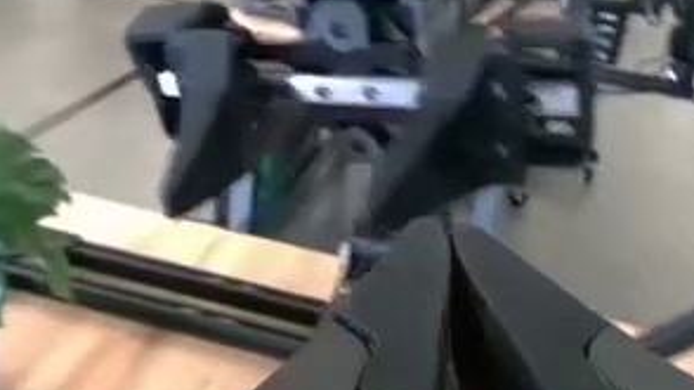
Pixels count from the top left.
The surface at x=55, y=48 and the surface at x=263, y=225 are 262.3 cm apart.
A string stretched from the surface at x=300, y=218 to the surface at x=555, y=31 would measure 208.7 cm.
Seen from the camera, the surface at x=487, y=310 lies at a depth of 8.1 cm.
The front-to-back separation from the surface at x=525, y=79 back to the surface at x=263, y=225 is 177.5 cm.
